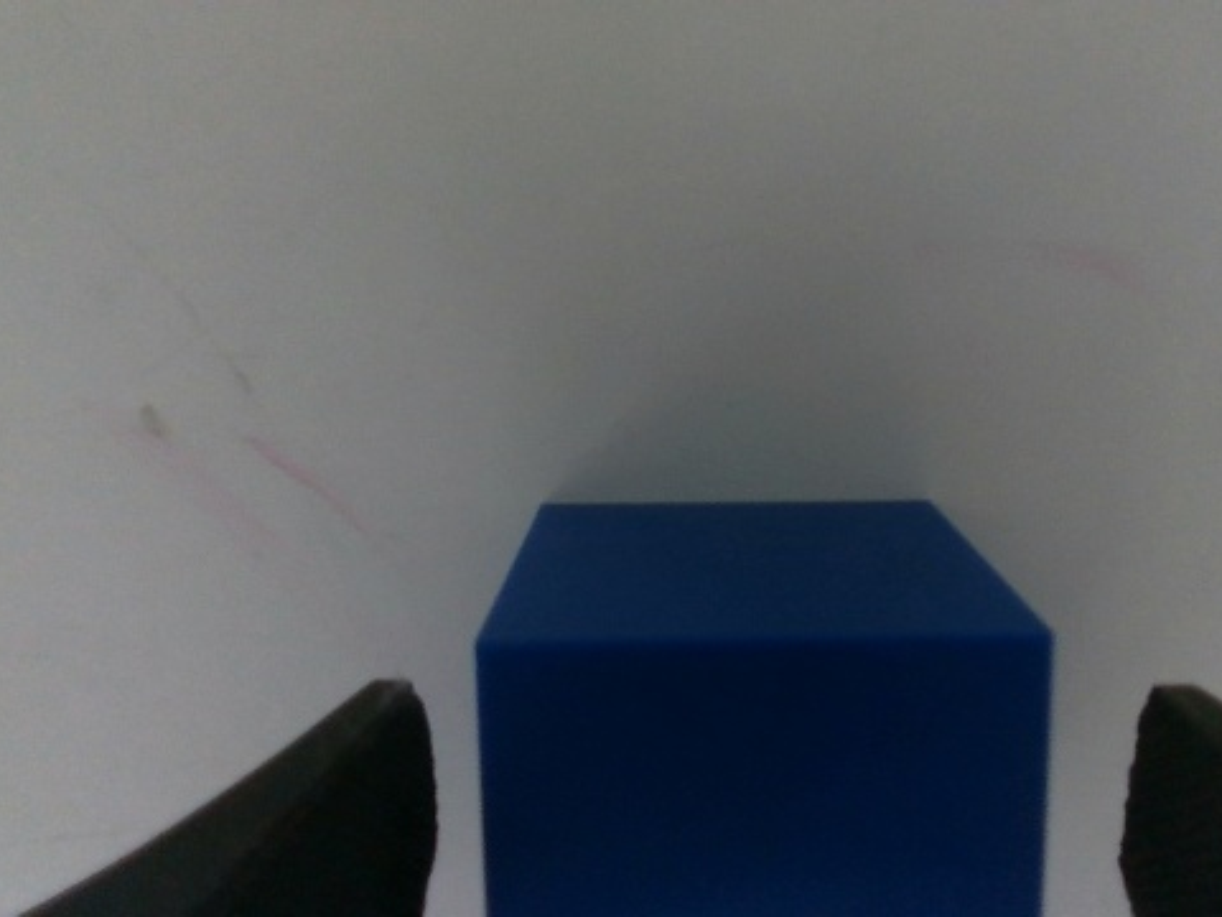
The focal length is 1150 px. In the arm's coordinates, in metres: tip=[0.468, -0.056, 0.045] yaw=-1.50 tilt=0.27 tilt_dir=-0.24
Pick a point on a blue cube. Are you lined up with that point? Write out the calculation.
Blue cube: at (762, 701)
Going straight down, the gripper lands at: (777, 774)
Error right in the picture ≈ -0.003 m
Error up in the picture ≈ 0.012 m
Picture right, in the arm's axes = (cos(yaw), sin(yaw)) = (cos(-1.50), sin(-1.50)) = (0.071, -0.997)
Picture up, in the arm's axes = (-sin(yaw), cos(yaw)) = (0.997, 0.071)
Move = error right * picture right + error up * picture up = -0.003 * (0.071, -0.997) + 0.012 * (0.997, 0.071) = (0.012, 0.004) m
Target = tip + move = (0.468, -0.056) + (0.012, 0.004) = (0.480, -0.052) m
Length of the move = sqrt(0.012^2 + 0.004^2) = 0.013 m
Lined up (within 0.02 m)? 0.013 < 0.02, so yes
